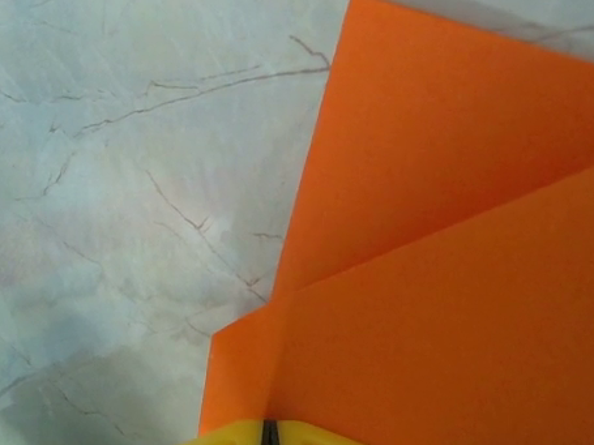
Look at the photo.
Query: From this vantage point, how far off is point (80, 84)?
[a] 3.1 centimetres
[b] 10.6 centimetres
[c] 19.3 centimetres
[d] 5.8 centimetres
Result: b
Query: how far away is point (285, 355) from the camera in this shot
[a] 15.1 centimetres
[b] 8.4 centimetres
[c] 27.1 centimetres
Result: b
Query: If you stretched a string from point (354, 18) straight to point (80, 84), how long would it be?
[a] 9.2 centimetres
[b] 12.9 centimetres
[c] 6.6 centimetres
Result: c
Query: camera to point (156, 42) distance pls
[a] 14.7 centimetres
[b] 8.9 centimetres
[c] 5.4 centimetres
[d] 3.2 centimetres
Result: b
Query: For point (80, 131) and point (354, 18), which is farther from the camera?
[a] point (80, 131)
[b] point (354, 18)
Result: a
